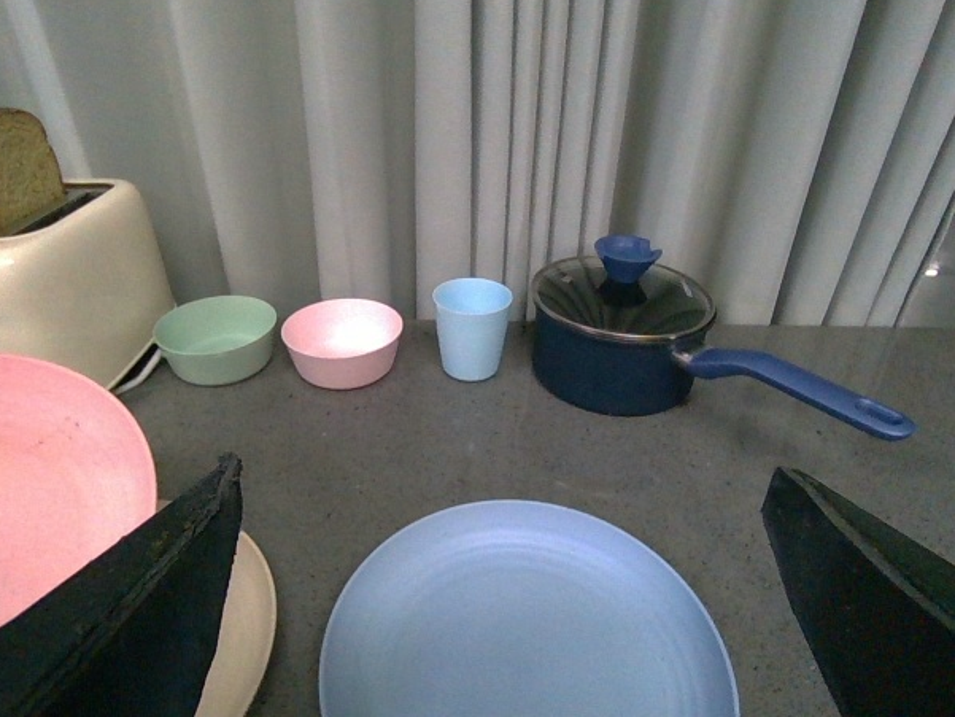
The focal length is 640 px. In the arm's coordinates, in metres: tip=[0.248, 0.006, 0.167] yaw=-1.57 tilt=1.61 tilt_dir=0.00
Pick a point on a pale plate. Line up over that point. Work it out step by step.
Pale plate: at (501, 606)
Where the gripper would land: below the image
Offset right in the image ~ 0.019 m
Offset up in the image ~ 0.194 m
Image right, in the arm's axes = (cos(yaw), sin(yaw)) = (cos(-1.57), sin(-1.57)) = (0.001, -1.000)
Image up, in the arm's axes = (-sin(yaw), cos(yaw)) = (1.000, 0.001)
Move = offset right * image right + offset up * image up = 0.019 * (0.001, -1.000) + 0.194 * (1.000, 0.001) = (0.194, -0.019) m
Target = tip + move = (0.248, 0.006) + (0.194, -0.019) = (0.442, -0.013) m
Length of the move = sqrt(0.194**2 + (-0.019)**2) = 0.195 m
Already lined up (within 0.02 m)? 0.195 >= 0.02, so no
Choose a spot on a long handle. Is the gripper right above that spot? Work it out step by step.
Long handle: at (857, 410)
Where the gripper would land: below the image
Offset right in the image ~ 0.267 m
Offset up in the image ~ 0.280 m
Image right, in the arm's axes = (cos(yaw), sin(yaw)) = (cos(-1.57), sin(-1.57)) = (0.001, -1.000)
Image up, in the arm's axes = (-sin(yaw), cos(yaw)) = (1.000, 0.001)
Move = offset right * image right + offset up * image up = 0.267 * (0.001, -1.000) + 0.280 * (1.000, 0.001) = (0.280, -0.267) m
Target = tip + move = (0.248, 0.006) + (0.280, -0.267) = (0.528, -0.261) m
Length of the move = sqrt(0.280**2 + (-0.267)**2) = 0.387 m
Lined up (within 0.02 m)? 0.387 >= 0.02, so no
